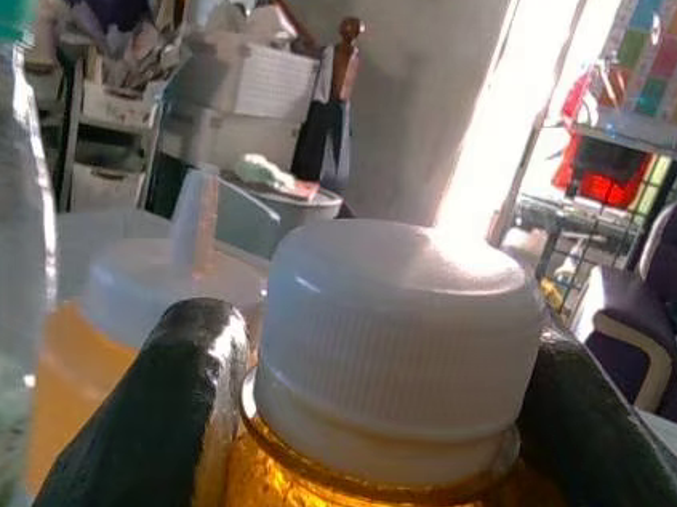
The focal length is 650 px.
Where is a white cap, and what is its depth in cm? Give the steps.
Position in the image: (402, 338)
Edges: (263, 337), (531, 373)
Span in the image = √((531 - 263)² + (373 - 337)²) = 270 px
True span ≈ 2.7 cm
Depth = focal length × true span / span in the image = 650 × 2.7 / 270 = 6.5 cm
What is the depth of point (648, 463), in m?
0.060
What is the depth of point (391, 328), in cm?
5.9
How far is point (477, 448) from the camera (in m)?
0.065
